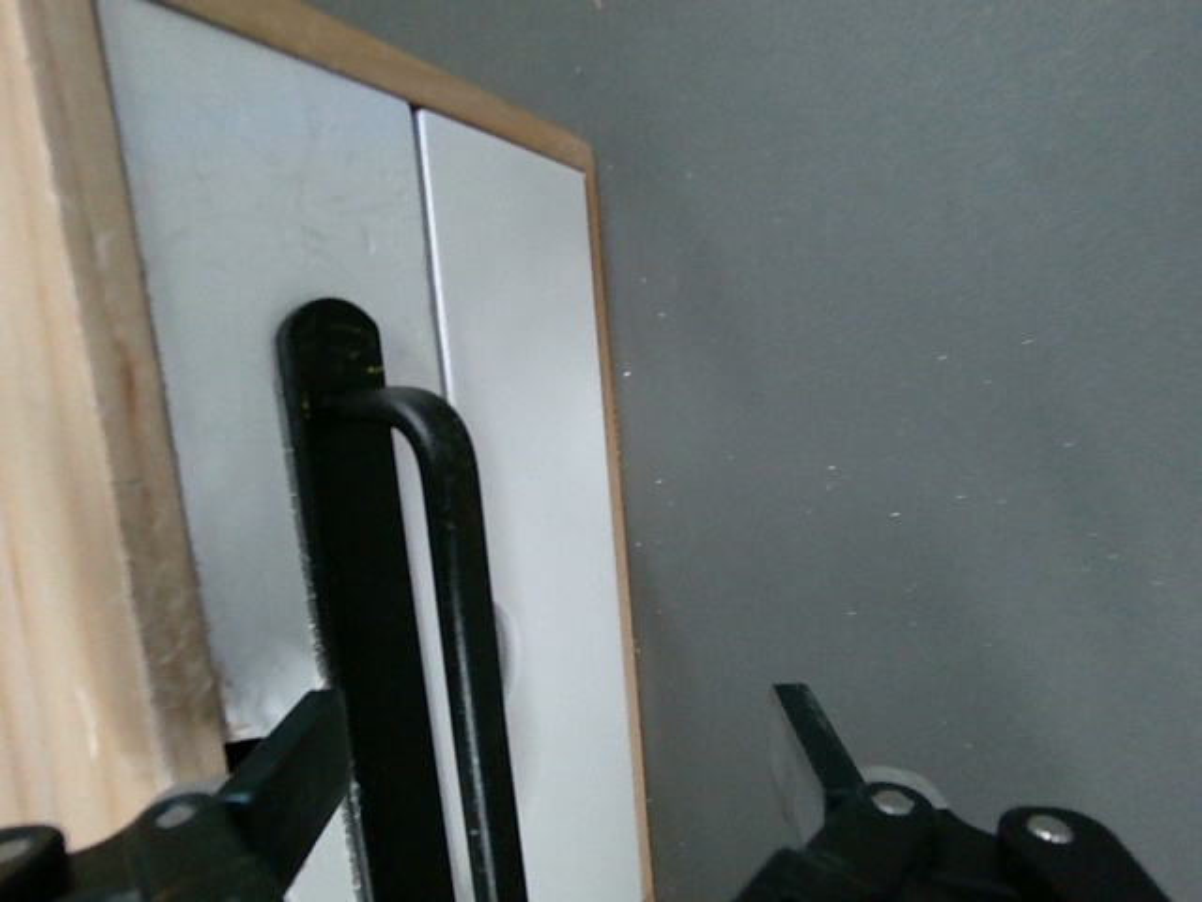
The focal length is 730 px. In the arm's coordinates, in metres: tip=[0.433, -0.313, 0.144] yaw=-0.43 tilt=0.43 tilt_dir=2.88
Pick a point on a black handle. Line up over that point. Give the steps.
Black handle: pixel (449, 636)
Spot straight below the gripper: (734, 552)
Gap right in the image ≈ -0.021 m
Gap up in the image ≈ 0.024 m (measured in the arm's xy plane; from this camera angle, the point appears below the landing spot)
Image right, in the arm's axes = (cos(yaw), sin(yaw)) = (cos(-0.43), sin(-0.43)) = (0.909, -0.417)
Image up, in the arm's axes = (-sin(yaw), cos(yaw)) = (0.417, 0.909)
Move = gap right × image right + gap up × image up = -0.021 × (0.909, -0.417) + 0.024 × (0.417, 0.909) = (-0.009, 0.031) m
Target = tip + move = (0.433, -0.313) + (-0.009, 0.031) = (0.424, -0.282) m
Length of the move = √((-0.009)² + 0.031²) = 0.032 m
Lined up before moving (within 0.02 m)? 0.032 ≥ 0.02, so no
